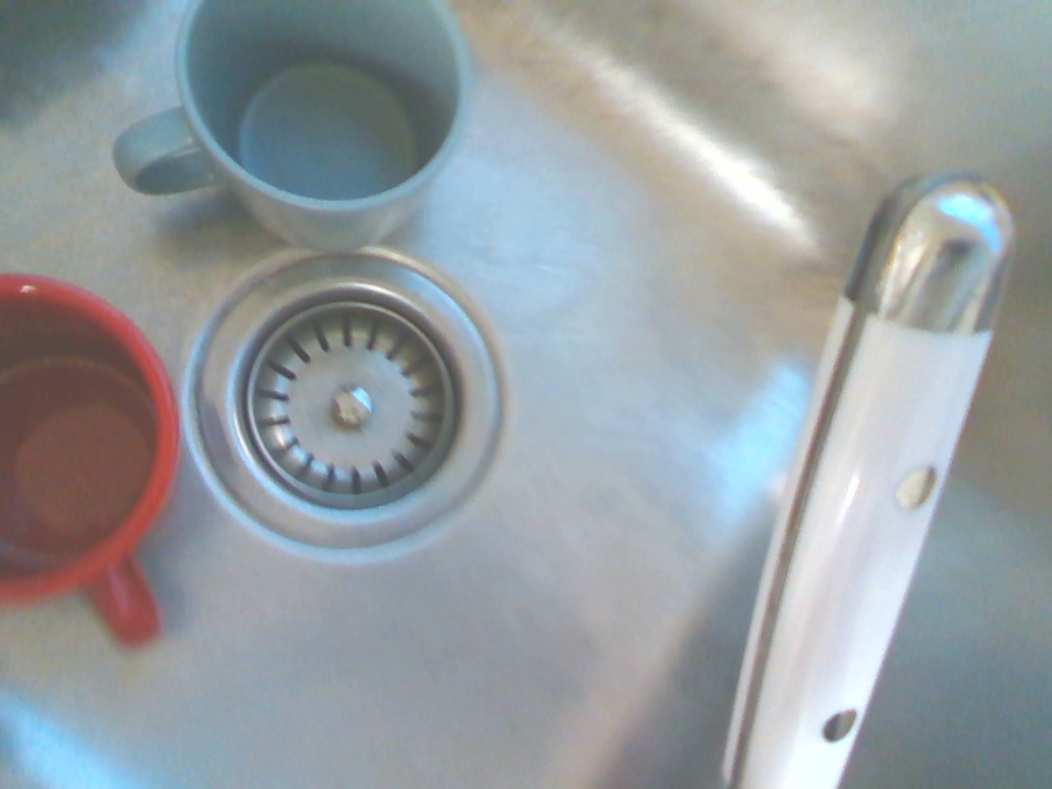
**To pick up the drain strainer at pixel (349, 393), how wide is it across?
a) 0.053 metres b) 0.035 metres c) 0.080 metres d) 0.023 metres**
c

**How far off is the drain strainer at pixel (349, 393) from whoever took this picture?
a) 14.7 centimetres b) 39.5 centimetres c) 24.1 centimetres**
b

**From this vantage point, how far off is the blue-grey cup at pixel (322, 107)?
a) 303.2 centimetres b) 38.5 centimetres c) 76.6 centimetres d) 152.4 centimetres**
b

